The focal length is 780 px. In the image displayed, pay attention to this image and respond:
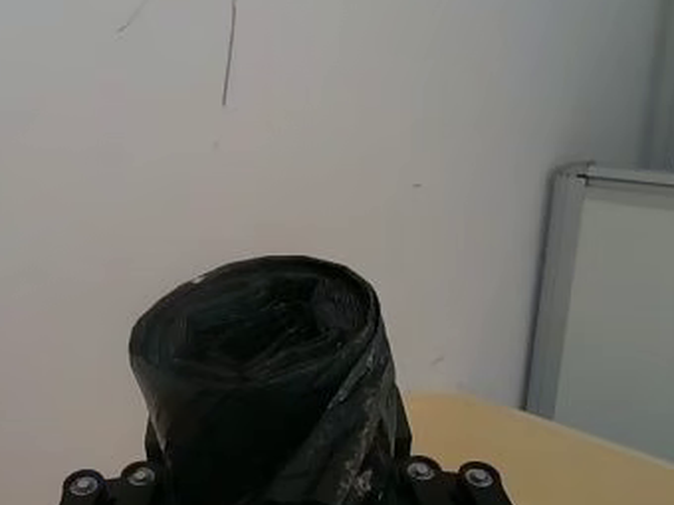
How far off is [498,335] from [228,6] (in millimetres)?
486

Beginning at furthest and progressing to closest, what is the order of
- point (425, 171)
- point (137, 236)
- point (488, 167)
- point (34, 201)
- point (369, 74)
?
point (488, 167) → point (425, 171) → point (369, 74) → point (137, 236) → point (34, 201)

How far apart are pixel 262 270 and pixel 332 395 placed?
34 mm

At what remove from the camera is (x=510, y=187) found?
0.743 metres

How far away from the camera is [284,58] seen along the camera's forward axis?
0.475m

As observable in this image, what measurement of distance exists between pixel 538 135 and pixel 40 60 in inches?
20.50

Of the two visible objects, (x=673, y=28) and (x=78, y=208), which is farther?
(x=673, y=28)

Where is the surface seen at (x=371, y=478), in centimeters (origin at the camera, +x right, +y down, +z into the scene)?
(0.6, 4.2, 14.2)

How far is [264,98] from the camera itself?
1.542 feet

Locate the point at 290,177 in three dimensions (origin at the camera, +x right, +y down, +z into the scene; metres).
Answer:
(-0.031, -0.048, 0.505)

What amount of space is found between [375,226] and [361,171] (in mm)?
51

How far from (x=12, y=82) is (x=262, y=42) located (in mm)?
158

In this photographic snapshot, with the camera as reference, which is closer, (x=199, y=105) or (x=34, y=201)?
(x=34, y=201)

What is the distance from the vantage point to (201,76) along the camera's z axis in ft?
1.407

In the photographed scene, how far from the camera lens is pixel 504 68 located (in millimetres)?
679

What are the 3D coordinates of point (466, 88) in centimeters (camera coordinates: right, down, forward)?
(10.1, -12.9, 64.3)

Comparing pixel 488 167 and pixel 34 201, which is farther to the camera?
pixel 488 167

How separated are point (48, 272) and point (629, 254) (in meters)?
0.587

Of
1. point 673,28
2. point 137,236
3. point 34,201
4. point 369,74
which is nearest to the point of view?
point 34,201

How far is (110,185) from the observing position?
401mm

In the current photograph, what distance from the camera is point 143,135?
40.9cm

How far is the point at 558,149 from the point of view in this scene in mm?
806

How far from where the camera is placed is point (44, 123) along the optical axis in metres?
0.364
